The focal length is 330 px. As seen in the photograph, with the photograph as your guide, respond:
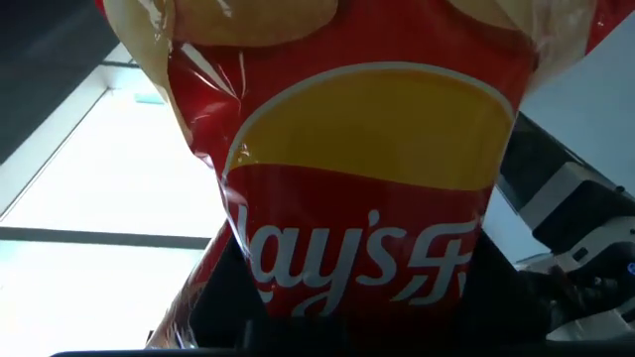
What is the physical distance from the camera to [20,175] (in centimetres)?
155.5

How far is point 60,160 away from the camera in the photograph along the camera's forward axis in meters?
1.75

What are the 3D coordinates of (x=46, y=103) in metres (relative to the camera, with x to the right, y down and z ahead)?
(-1.453, -0.397, 1.738)

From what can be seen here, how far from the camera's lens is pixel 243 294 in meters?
0.08

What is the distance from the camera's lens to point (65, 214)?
1.57m

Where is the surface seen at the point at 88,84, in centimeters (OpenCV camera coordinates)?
(-139.9, -57.0, 198.8)

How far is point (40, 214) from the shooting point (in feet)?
5.08

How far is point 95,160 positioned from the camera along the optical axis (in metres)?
1.81

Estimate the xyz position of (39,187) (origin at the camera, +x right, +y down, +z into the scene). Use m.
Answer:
(-1.394, 0.054, 1.625)

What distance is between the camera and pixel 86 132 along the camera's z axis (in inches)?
75.18

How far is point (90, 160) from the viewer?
180.3 cm

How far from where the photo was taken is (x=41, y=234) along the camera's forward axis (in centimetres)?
148.3
